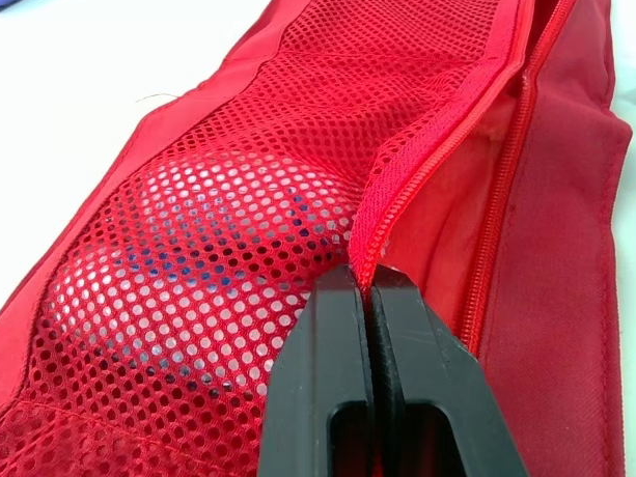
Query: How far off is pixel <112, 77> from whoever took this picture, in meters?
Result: 0.244 m
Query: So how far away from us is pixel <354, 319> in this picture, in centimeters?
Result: 6.8 cm
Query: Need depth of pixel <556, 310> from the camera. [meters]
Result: 0.110 m
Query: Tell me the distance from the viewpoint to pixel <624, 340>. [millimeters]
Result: 109 mm
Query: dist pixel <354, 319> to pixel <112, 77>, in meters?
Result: 0.246 m
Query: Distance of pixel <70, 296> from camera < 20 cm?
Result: yes
